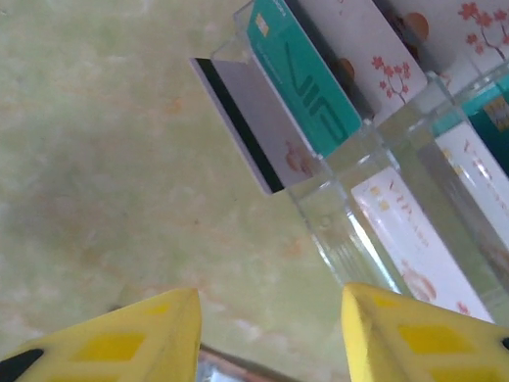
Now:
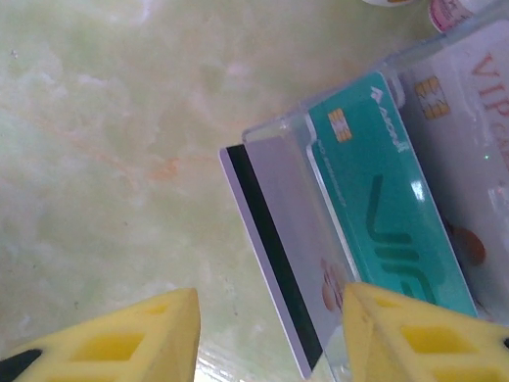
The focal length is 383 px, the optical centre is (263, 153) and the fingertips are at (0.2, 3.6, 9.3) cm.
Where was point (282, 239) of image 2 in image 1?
[247, 119]
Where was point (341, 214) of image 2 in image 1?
[281, 89]
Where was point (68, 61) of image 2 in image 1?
[100, 49]
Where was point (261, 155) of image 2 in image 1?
[227, 70]
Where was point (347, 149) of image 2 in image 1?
[270, 38]
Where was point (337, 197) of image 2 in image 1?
[275, 78]
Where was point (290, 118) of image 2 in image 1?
[238, 37]
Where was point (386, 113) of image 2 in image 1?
out of view
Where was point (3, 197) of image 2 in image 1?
[69, 150]
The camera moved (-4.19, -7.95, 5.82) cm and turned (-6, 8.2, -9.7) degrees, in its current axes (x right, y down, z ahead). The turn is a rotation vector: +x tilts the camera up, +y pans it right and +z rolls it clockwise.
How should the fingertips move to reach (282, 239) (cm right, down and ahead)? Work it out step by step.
In image 1: (247, 119)
Lens distortion: small
Corrected for the turn = (247, 119) rotated by (6, -8.2, 9.7) degrees = (201, 70)
Disparity in y = 70 - 239 = -169 px
Pixels from centre = 70 - 153 = -83 px
Depth = (focal length * move down - pixels from centre * move ahead) / disparity = (383 * (-7.95) - (-83) * 5.82) / (-169) = (-3044.85 - (-483.06)) / (-169) = -2561.79 / (-169) = 15.2 cm
Right of the camera = (x - centre x) * depth / focal length = (282 - 263) * 15.2 / 383 = 0.8 cm
Down from the camera = (y - centre y) * depth / focal length = (239 - 153) * 15.2 / 383 = 3.4 cm
Offset = (right, down, depth) - fingertips = (0.8, 3.4, 15.2) - (0.2, 3.6, 9.3) = (0.6, -0.2, 5.9) cm
Is that point where the fingertips would close? no
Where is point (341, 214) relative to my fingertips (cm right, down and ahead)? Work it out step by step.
In image 1: (281, 89)
Lens distortion: small
Corrected for the turn = (281, 89) rotated by (6, -8.2, 9.7) degrees = (240, 46)
Disparity in y = 46 - 214 = -168 px
Pixels from centre = 46 - 153 = -107 px
Depth = (focal length * move down - pixels from centre * move ahead) / disparity = (383 * (-7.95) - (-107) * 5.82) / (-168) = (-3044.85 - (-622.74)) / (-168) = -2422.11 / (-168) = 14.4 cm
Right of the camera = (x - centre x) * depth / focal length = (341 - 263) * 14.4 / 383 = 2.9 cm
Down from the camera = (y - centre y) * depth / focal length = (214 - 153) * 14.4 / 383 = 2.3 cm
Offset = (right, down, depth) - fingertips = (2.9, 2.3, 14.4) - (0.2, 3.6, 9.3) = (2.7, -1.3, 5.1) cm
Is that point where the fingertips would close? no
